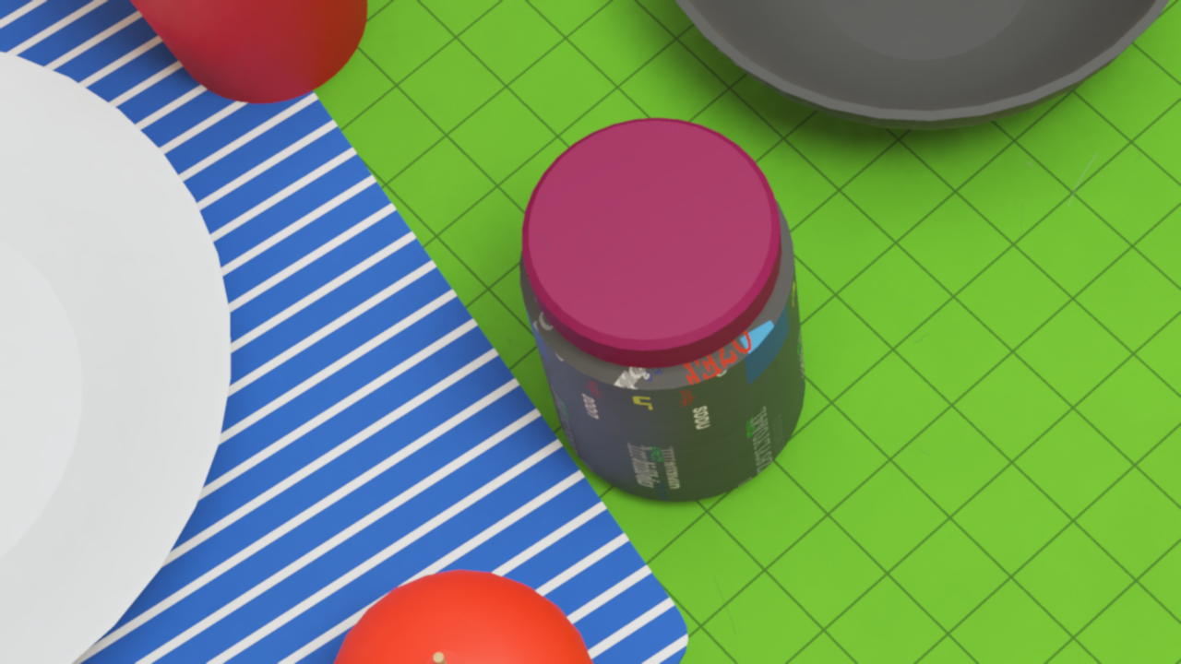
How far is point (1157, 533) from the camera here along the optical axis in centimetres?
77.4

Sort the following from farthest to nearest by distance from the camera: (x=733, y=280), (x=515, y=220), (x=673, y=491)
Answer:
(x=515, y=220) → (x=673, y=491) → (x=733, y=280)

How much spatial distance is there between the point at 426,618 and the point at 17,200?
210mm

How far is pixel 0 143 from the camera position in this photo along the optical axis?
0.845 m

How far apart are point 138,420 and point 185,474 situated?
0.029m

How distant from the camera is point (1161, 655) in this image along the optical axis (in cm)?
76.0

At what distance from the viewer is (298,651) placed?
78.5cm

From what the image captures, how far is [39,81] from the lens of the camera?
840 millimetres

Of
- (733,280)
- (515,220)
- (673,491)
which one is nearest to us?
(733,280)

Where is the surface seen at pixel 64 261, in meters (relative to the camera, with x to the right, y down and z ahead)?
(-0.153, -0.021, 0.834)

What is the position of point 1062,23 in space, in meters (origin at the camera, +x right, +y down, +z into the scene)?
(0.137, -0.090, 0.831)

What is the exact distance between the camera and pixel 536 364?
814 mm

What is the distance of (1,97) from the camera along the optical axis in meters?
0.844

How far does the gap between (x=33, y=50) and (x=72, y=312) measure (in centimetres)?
9.3

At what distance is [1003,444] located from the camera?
31.07 inches

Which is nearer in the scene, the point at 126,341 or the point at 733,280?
the point at 733,280

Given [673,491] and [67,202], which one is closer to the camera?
[673,491]

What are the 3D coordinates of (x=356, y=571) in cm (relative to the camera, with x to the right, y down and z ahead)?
(-6.5, 6.6, 79.2)

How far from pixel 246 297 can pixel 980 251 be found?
212 millimetres

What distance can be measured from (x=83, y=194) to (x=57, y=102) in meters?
0.029

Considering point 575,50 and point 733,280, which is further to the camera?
point 575,50

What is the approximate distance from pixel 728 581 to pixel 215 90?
0.717 ft

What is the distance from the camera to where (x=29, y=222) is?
84.0cm
